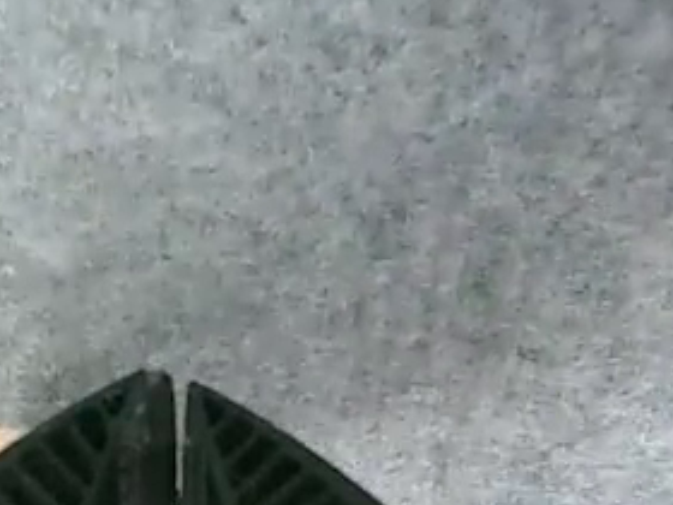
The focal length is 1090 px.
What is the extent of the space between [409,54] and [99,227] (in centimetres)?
6.5

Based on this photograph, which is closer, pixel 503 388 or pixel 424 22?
pixel 424 22

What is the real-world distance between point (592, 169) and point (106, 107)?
8.1cm

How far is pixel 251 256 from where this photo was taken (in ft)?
0.651

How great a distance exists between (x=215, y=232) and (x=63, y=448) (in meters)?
0.082

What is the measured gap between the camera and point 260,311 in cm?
20.6

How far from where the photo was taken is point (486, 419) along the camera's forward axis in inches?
8.70

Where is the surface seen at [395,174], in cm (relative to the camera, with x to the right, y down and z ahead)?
(1.0, -1.3, 18.7)

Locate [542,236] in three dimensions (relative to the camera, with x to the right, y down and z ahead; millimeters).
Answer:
(35, -3, 193)

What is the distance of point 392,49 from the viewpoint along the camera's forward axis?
0.173 m

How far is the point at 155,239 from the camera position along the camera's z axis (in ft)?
0.646

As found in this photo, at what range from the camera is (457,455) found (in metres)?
0.228

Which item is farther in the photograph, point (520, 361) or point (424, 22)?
point (520, 361)

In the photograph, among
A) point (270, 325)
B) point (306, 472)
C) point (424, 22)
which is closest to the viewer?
point (306, 472)

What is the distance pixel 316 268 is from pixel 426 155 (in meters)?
0.031

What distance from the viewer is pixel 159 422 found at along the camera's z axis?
12.9cm

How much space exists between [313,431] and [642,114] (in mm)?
92

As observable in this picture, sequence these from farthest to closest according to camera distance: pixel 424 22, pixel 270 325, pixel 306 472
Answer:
pixel 270 325 > pixel 424 22 > pixel 306 472

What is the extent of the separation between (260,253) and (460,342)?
0.042 m

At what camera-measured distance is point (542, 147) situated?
183 millimetres

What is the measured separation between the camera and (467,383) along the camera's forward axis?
0.708 ft

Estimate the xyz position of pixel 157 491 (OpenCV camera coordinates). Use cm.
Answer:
(-2.1, 2.8, 12.5)

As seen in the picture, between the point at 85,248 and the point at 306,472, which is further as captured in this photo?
the point at 85,248
